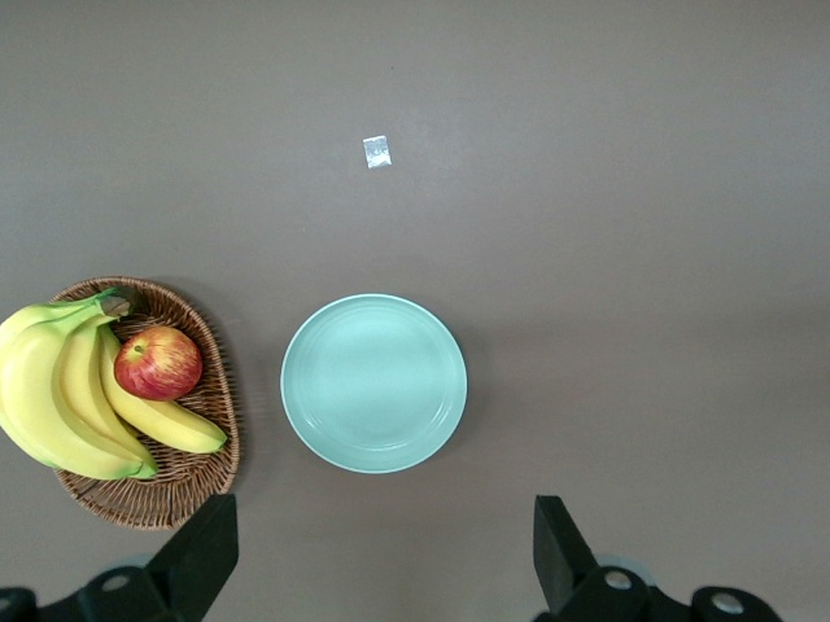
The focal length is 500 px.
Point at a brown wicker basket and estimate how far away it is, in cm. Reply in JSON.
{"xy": [167, 487], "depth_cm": 56.4}
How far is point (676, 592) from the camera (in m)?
0.600
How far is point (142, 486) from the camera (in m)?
0.563
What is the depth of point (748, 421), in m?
0.566
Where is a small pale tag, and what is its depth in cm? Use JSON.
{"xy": [376, 149], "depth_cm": 51.7}
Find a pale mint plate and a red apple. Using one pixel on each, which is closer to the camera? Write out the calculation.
Pale mint plate: at (374, 382), depth ~ 55.3 cm
Red apple: at (157, 362), depth ~ 47.6 cm
Comparison: 47.6 < 55.3
Closer to the camera: red apple
